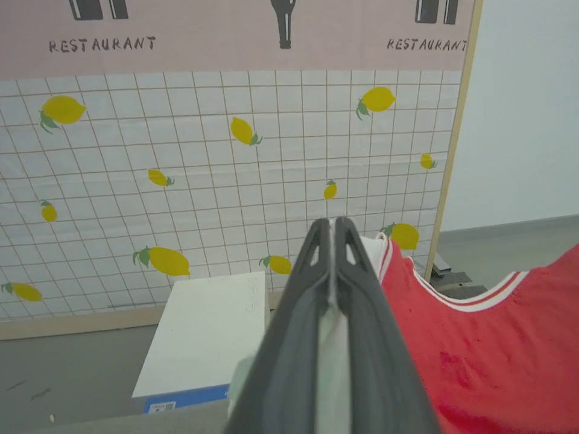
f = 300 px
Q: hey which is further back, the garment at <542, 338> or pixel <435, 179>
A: pixel <435, 179>
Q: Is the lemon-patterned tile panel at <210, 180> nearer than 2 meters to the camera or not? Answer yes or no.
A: yes
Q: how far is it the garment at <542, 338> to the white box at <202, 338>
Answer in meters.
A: 0.569
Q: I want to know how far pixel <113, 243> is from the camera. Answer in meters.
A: 0.693
